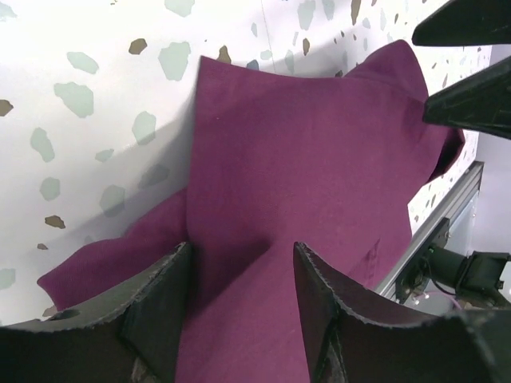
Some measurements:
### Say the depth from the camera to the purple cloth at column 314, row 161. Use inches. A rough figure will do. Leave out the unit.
7

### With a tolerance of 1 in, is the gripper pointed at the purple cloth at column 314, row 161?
no

